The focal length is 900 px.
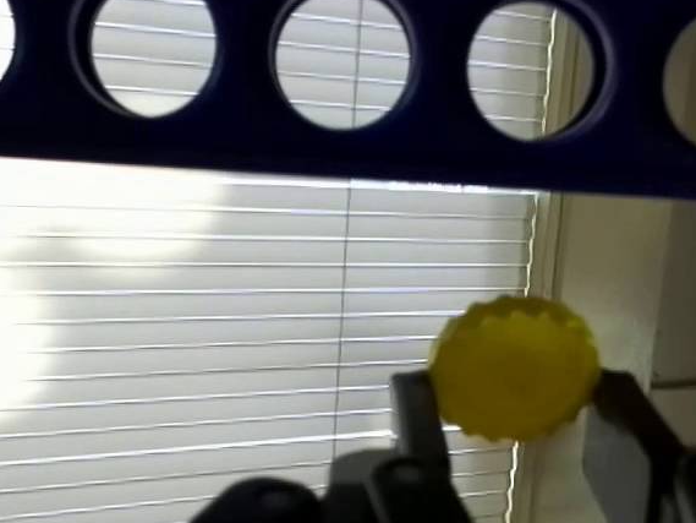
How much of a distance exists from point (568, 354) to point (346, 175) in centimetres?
5.3

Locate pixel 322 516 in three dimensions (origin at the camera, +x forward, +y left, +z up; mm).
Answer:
(118, 3, -34)

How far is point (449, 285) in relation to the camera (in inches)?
30.23

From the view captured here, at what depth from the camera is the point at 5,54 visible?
61.5cm

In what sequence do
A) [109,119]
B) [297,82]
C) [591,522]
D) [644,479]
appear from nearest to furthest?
[644,479]
[109,119]
[297,82]
[591,522]

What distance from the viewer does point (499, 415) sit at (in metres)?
0.167

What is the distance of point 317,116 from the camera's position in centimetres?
70.2

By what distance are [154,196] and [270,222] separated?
9.1cm

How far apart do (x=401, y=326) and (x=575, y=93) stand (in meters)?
0.245

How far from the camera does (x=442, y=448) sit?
0.426 feet

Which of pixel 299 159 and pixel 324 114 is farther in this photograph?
pixel 324 114

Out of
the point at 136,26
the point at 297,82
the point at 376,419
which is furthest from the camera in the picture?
the point at 376,419

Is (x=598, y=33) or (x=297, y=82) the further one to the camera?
(x=297, y=82)

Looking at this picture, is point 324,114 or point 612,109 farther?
point 324,114

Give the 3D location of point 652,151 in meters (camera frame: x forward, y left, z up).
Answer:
(0.166, -0.056, 0.020)

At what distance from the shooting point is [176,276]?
679 mm

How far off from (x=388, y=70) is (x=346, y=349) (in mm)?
227

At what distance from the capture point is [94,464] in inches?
26.67

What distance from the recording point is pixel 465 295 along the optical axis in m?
0.775

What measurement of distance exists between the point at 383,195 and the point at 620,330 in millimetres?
261

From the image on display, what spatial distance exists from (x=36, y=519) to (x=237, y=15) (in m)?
0.599

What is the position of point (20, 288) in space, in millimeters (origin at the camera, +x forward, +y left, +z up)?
(639, 233, -20)

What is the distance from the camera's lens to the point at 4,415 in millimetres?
647
